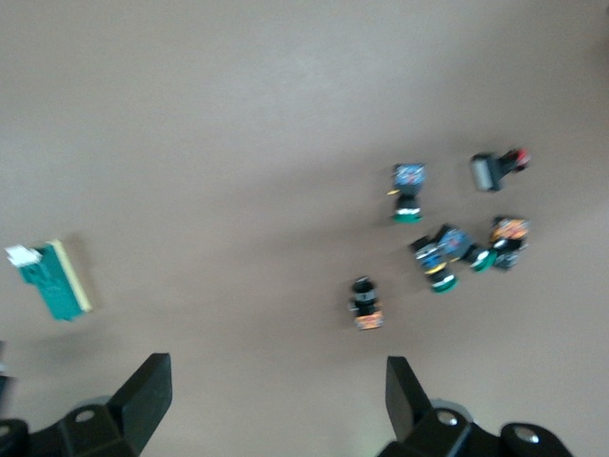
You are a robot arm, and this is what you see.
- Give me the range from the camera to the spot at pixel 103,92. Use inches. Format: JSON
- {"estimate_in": 19.4}
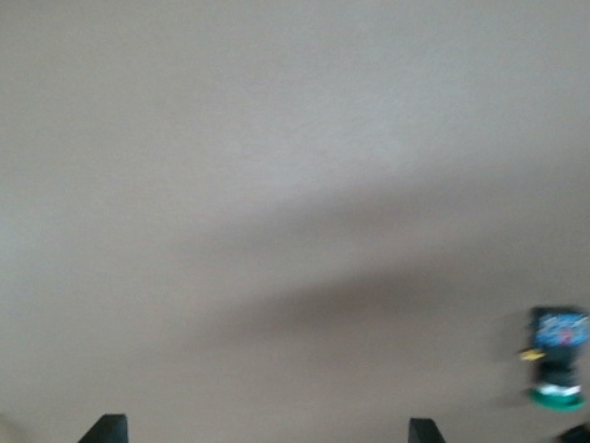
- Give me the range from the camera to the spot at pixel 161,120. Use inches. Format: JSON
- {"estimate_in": 15.8}
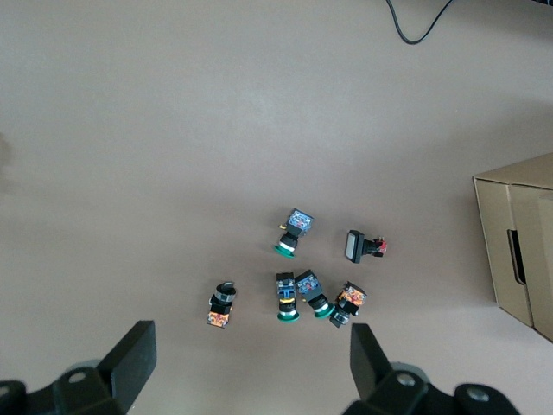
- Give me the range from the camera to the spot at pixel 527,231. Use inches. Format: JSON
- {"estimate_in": 17.9}
